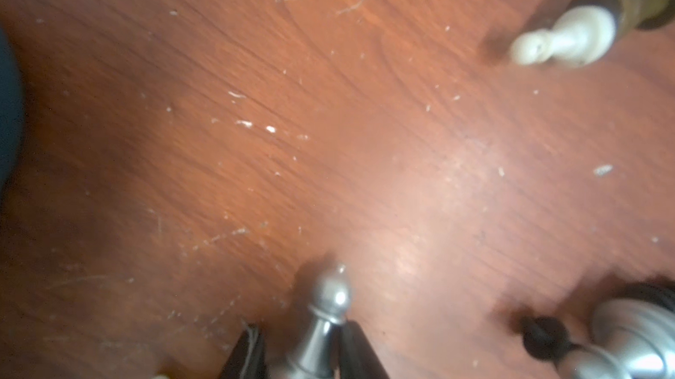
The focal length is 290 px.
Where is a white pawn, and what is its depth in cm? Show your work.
Pixel: (580, 39)
Opposite edges: (554, 23), (577, 66)
Size in the image = sqrt((577 - 554)**2 + (66 - 23)**2) = 49 px
Actual size ~ 1.4 cm
Depth = focal length * actual size / size in the image = 290 * 1.4 / 49 = 8.3 cm
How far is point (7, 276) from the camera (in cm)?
9.7
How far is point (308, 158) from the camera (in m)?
0.097
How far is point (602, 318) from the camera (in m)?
0.097
